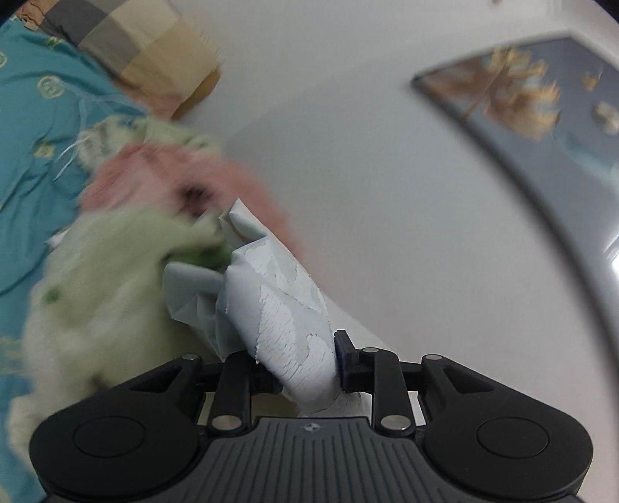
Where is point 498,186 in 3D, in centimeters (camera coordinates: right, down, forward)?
(45.7, -20.5, 58.3)

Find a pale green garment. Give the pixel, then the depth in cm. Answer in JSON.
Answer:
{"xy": [104, 286], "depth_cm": 22.1}

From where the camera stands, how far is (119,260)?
0.24 metres

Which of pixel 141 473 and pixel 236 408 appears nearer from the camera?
pixel 141 473

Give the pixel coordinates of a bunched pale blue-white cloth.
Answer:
[278,305]

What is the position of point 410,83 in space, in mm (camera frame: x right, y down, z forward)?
(334, -643, 803)

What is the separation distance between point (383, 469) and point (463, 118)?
87.1 cm

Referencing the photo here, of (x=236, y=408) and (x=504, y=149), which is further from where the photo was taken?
(x=504, y=149)

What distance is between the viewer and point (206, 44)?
67.7 cm

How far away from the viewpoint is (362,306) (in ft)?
2.11

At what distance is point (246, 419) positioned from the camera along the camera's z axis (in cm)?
6.3

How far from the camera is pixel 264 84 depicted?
3.228 feet

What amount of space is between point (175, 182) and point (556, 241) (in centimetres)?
77.3

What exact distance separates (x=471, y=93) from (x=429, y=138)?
23.7 centimetres

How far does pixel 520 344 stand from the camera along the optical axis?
1.528ft

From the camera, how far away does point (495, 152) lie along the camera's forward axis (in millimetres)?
607

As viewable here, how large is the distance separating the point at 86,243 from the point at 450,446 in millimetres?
330

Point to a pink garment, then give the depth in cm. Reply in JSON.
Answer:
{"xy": [170, 181], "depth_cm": 38.3}

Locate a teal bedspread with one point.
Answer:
(35, 128)

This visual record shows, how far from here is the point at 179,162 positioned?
402 mm

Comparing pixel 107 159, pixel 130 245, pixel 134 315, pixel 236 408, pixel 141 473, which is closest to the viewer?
pixel 141 473
